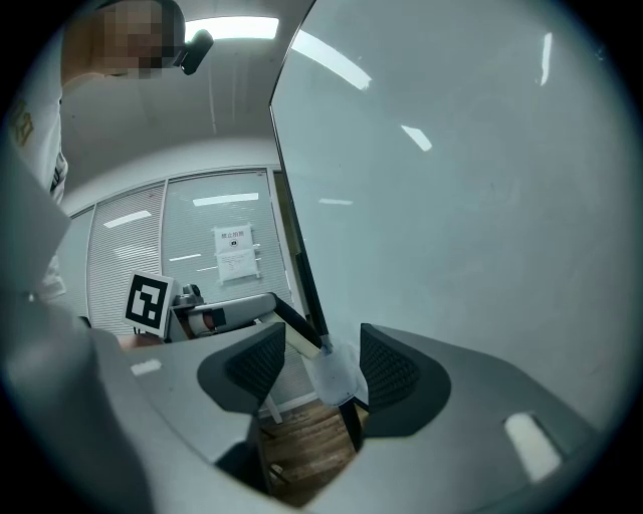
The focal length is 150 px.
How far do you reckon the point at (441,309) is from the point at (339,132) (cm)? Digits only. 22.4
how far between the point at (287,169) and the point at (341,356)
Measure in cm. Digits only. 38.4
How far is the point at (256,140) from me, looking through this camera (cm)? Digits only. 148.6
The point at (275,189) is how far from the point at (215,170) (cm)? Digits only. 65.2
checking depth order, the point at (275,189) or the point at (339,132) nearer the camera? point at (339,132)
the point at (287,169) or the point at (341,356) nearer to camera point at (341,356)
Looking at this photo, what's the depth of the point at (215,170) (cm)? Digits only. 121.1
